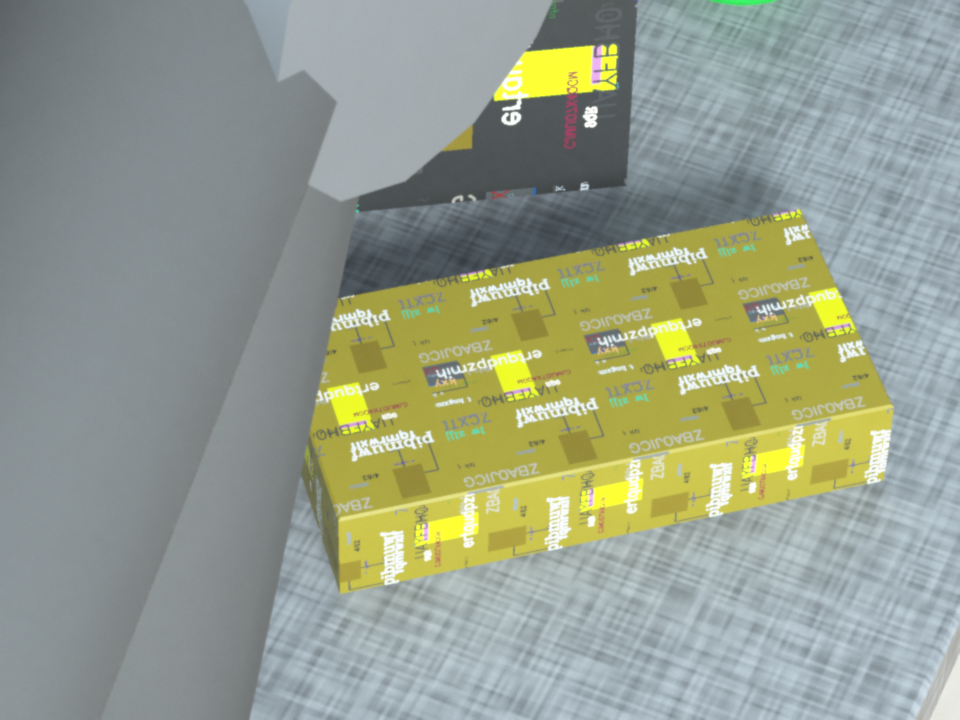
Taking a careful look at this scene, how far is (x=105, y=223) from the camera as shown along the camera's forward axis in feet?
2.189

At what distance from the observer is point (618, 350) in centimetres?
115.2

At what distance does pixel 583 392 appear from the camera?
1.140 m

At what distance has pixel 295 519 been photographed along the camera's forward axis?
115.2 cm

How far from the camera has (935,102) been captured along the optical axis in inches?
50.38

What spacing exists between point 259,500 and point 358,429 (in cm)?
31.6

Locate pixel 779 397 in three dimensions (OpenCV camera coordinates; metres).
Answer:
(0.091, 0.011, 1.140)

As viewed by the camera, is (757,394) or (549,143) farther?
(549,143)

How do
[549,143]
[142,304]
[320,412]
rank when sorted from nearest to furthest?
[142,304] < [320,412] < [549,143]

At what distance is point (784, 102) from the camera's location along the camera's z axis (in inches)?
50.34

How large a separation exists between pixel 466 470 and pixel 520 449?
0.72 inches

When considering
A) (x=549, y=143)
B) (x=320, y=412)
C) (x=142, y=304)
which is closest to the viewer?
(x=142, y=304)

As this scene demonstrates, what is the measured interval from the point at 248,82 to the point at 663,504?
0.470 metres

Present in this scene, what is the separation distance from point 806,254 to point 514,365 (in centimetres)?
10.4

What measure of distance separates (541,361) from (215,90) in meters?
0.470

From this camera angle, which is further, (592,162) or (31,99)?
(592,162)

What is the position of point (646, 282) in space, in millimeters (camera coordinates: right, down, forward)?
(52, -24, 1172)

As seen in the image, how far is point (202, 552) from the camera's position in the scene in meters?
0.810

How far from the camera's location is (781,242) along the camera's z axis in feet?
3.885

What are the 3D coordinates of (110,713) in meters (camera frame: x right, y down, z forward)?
(-0.082, 0.078, 0.830)

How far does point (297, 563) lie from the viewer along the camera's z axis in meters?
1.140

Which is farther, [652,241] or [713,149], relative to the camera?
[713,149]

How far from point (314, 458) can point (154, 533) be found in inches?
18.10
